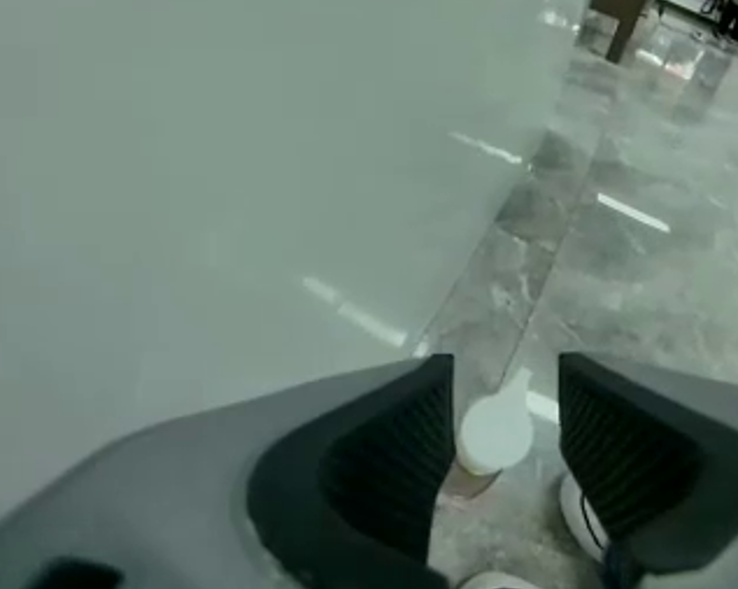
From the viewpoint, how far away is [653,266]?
1.679 feet

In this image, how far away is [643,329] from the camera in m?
0.459

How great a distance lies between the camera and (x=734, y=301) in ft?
1.458

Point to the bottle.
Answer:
[487, 438]

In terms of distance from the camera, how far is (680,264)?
505 millimetres

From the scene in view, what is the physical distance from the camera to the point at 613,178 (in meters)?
0.641

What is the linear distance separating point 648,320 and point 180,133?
2.055ft

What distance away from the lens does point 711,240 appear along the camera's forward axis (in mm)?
520

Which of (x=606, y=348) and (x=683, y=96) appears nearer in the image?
(x=606, y=348)

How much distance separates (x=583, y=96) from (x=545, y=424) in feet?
3.328

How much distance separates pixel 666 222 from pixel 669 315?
256 mm

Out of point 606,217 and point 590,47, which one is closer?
point 606,217

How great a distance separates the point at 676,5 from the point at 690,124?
4769 mm

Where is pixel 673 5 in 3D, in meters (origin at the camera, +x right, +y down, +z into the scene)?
(4.020, -3.910, 2.466)

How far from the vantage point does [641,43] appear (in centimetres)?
128.0

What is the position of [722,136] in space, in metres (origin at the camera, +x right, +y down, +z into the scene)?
(1.238, -0.498, 0.734)

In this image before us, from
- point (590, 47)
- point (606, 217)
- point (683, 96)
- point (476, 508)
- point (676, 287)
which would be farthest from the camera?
point (590, 47)

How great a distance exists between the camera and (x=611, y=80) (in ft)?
3.085
